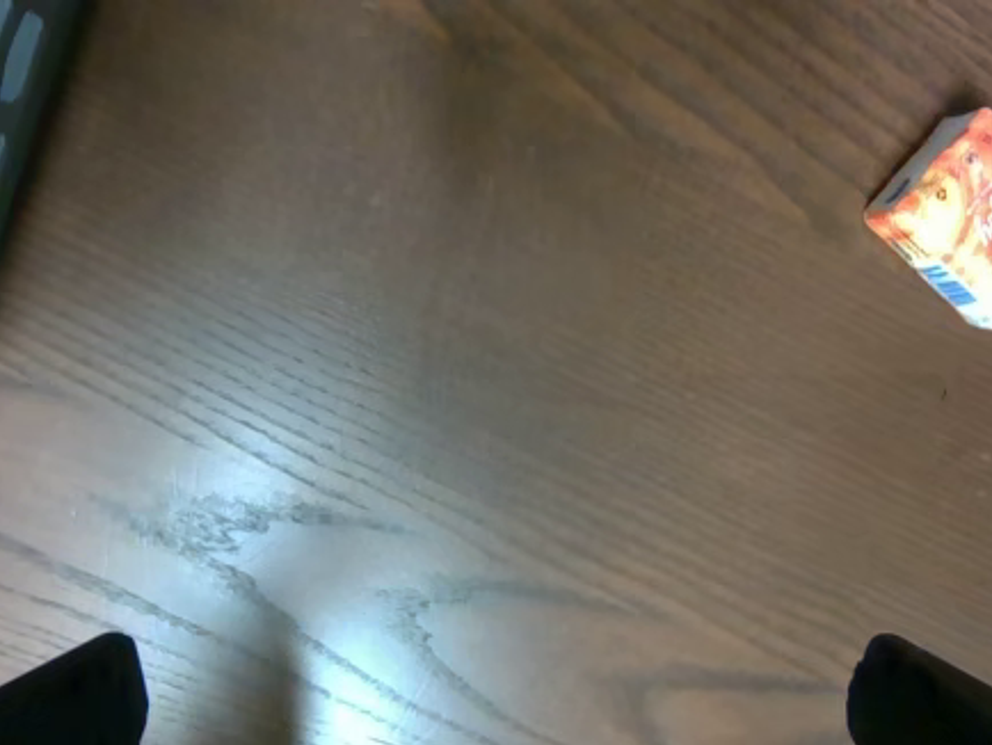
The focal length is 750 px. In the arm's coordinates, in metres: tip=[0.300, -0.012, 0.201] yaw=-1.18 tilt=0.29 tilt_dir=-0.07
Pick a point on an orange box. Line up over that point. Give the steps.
Orange box: at (979, 215)
Where the gripper would land: (424, 397)
Error right in the image ≈ 0.208 m
Error up in the image ≈ 0.072 m
Image right, in the arm's axes = (cos(yaw), sin(yaw)) = (cos(-1.18), sin(-1.18)) = (0.381, -0.925)
Image up, in the arm's axes = (-sin(yaw), cos(yaw)) = (0.925, 0.381)
Move = error right * image right + error up * image up = 0.208 * (0.381, -0.925) + 0.072 * (0.925, 0.381) = (0.146, -0.165) m
Target = tip + move = (0.300, -0.012) + (0.146, -0.165) = (0.446, -0.177) m
Length of the move = sqrt(0.146^2 + (-0.165)^2) = 0.220 m
Lined up before the move (within 0.02 m)? 0.220 >= 0.02, so no
